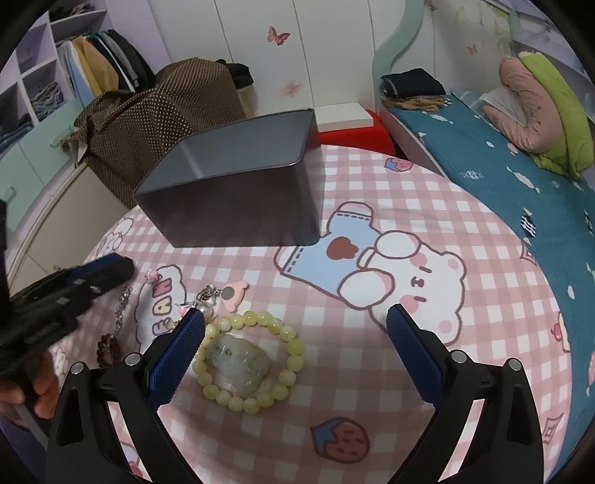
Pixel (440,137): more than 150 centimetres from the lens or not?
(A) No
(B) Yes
A
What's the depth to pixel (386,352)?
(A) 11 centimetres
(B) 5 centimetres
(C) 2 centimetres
A
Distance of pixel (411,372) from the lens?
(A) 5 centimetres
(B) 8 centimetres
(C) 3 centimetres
B
